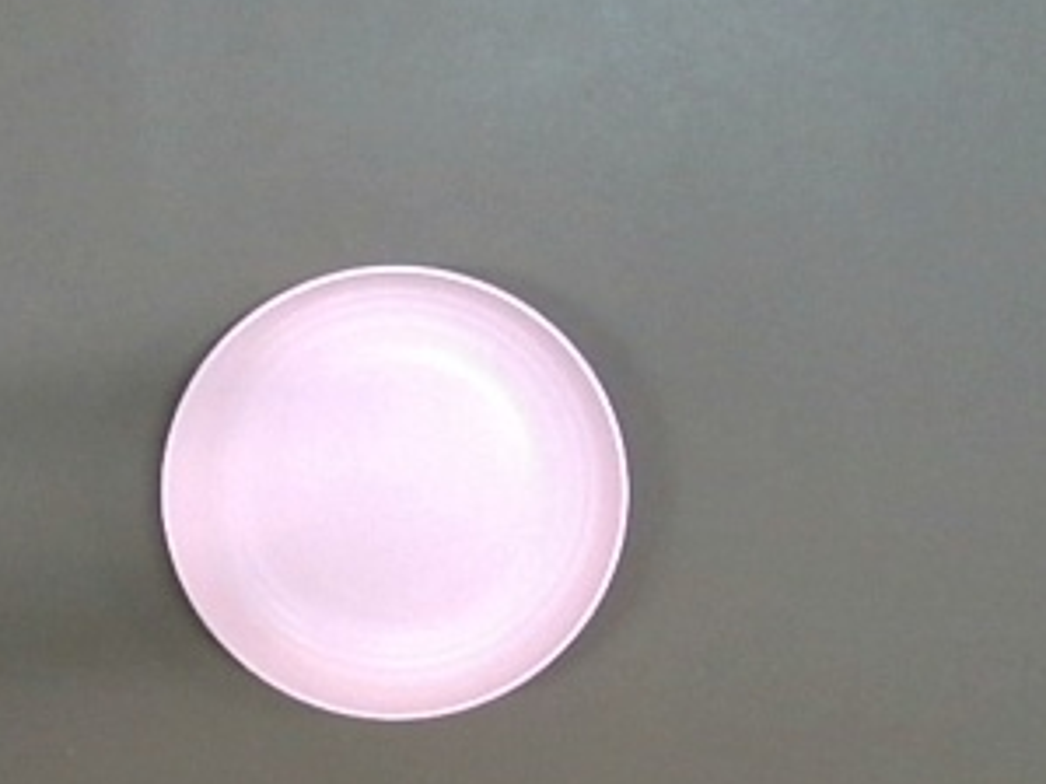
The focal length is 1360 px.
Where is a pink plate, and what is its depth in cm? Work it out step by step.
Position in the image: (397, 488)
Opposite edges: (159, 493), (631, 493)
Apparent span = 631 - 159 = 472 px
Physical span: about 20.0 cm
Distance = focal length * physical span / apparent span = 1360 * 20.0 / 472 = 57.6 cm
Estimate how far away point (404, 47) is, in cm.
56.6
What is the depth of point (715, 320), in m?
0.584
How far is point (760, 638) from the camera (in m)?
0.607
